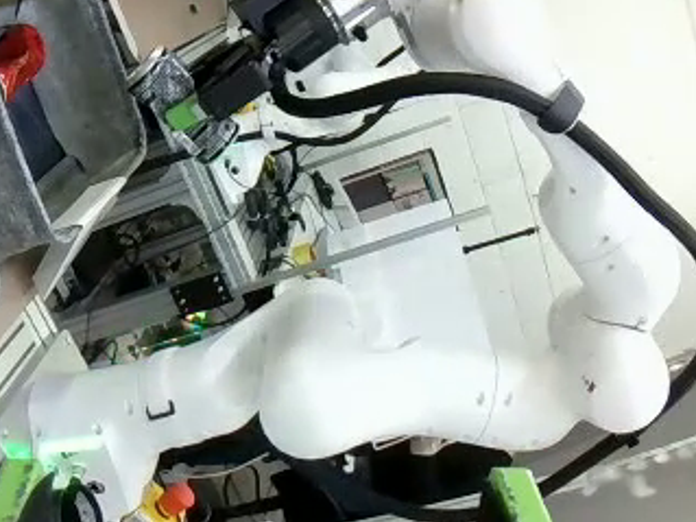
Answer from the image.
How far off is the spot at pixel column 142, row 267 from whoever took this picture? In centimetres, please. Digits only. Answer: 225.0
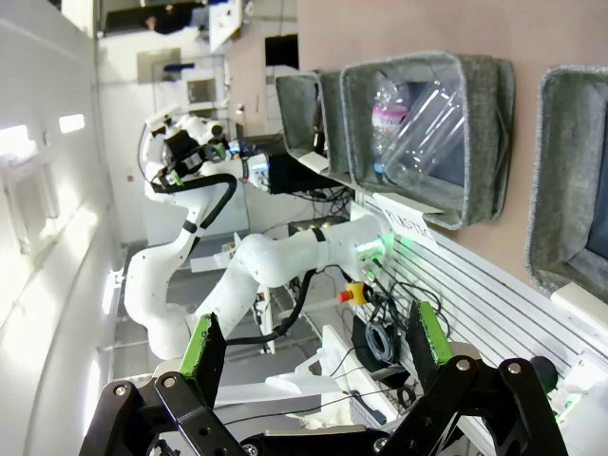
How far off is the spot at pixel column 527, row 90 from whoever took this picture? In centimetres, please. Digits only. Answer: 33.7
